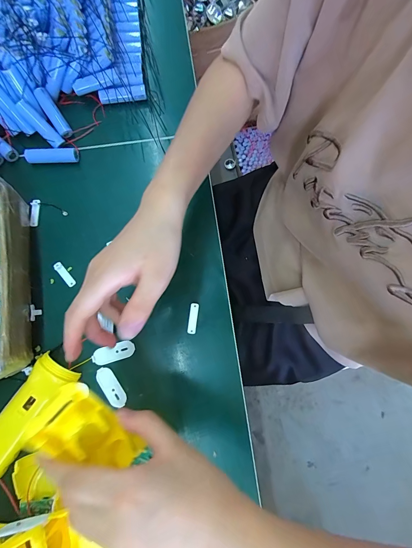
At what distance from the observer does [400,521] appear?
3.011 feet

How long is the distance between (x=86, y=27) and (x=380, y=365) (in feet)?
1.794

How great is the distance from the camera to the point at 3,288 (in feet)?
0.955

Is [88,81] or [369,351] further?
[88,81]

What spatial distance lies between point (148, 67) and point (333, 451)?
123.7 centimetres

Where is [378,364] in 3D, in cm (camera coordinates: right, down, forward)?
(18.3, 9.6, 29.9)

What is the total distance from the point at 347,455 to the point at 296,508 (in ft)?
0.862

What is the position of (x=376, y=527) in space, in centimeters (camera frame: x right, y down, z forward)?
(53.9, 80.4, 89.7)

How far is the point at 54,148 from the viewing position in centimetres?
37.9

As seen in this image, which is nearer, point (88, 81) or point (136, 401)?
point (136, 401)

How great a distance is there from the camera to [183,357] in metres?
0.350

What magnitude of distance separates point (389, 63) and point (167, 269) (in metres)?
0.208

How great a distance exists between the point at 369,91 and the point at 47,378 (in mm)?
401

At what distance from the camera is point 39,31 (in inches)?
13.60

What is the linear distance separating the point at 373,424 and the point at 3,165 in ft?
4.339

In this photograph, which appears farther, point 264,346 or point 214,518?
point 264,346

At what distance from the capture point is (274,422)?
99.6 cm

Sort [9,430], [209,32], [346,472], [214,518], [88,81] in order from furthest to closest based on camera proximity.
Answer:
[346,472]
[209,32]
[88,81]
[9,430]
[214,518]

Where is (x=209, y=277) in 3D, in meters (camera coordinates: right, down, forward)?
(0.004, 0.004, 0.366)

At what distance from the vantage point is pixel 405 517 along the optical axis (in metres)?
0.927

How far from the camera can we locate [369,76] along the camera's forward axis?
8.02 inches

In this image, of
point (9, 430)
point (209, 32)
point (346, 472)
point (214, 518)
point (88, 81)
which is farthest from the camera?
point (346, 472)

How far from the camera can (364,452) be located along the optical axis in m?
1.014
